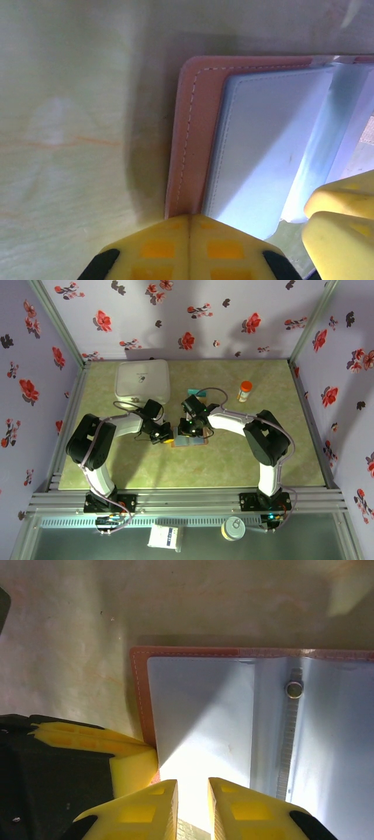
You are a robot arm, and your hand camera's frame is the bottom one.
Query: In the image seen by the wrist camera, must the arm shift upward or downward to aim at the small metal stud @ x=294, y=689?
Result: up
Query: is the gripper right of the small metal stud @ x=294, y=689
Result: no
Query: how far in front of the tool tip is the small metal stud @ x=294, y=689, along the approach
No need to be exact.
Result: 1 centimetre
